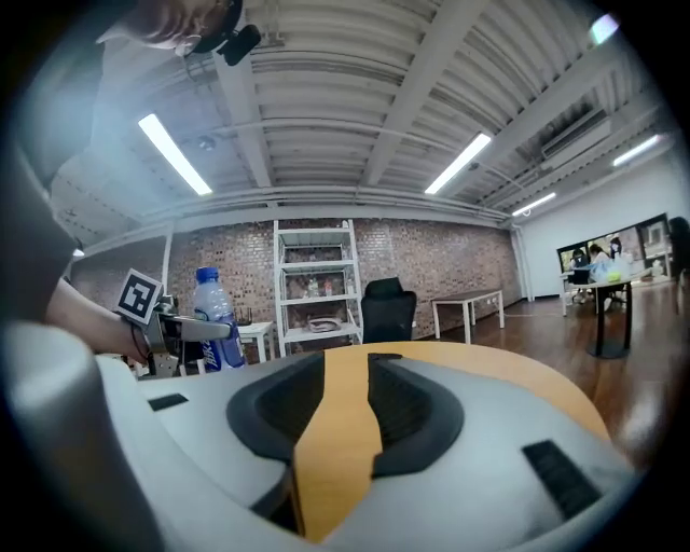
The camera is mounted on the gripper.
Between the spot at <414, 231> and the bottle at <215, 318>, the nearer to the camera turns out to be the bottle at <215, 318>.
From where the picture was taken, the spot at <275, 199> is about 2.3m away.
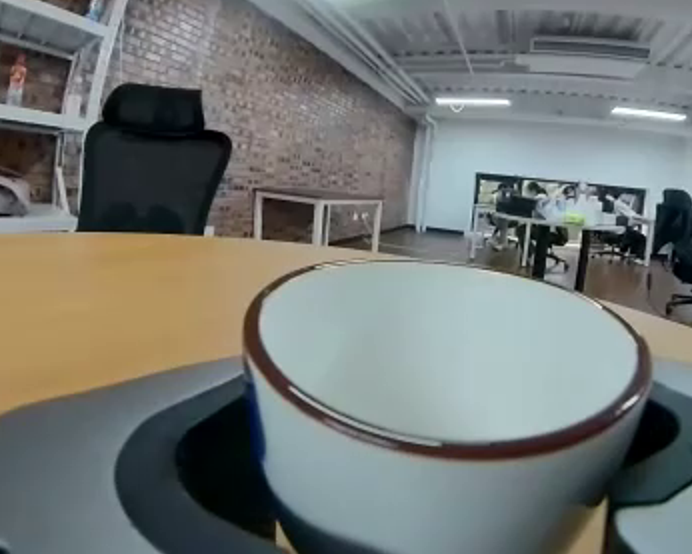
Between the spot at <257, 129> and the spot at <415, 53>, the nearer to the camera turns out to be the spot at <257, 129>.
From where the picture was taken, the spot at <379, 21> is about 2.9m away.
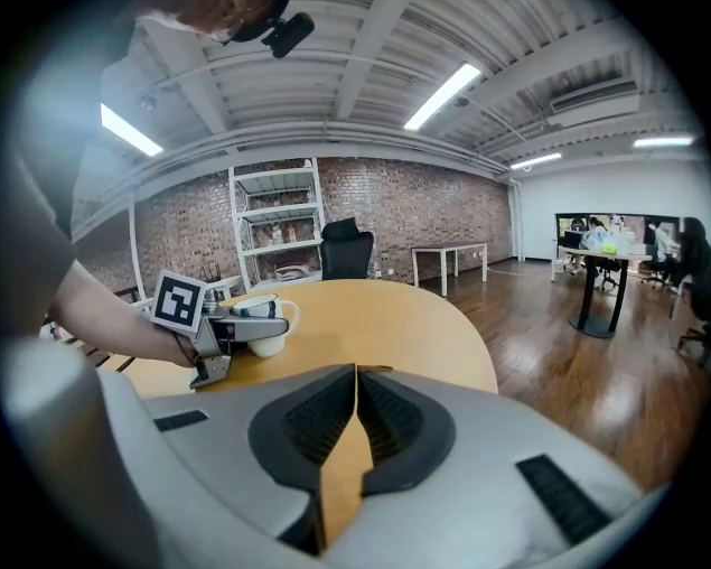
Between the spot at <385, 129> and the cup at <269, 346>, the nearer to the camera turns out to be the cup at <269, 346>.
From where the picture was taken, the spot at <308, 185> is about 2.2m away.
